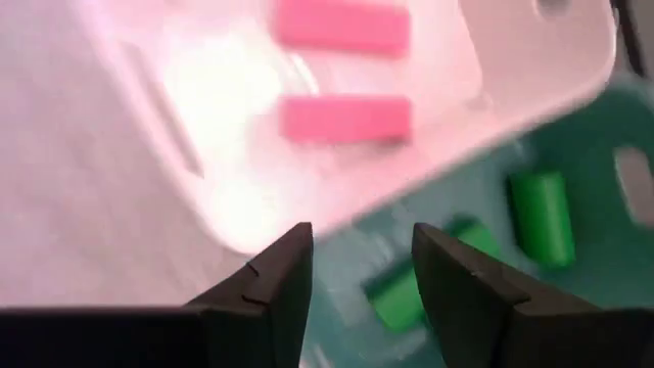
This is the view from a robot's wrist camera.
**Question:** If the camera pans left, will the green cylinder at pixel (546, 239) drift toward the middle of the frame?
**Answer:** no

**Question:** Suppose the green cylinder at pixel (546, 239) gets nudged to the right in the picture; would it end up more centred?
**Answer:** no

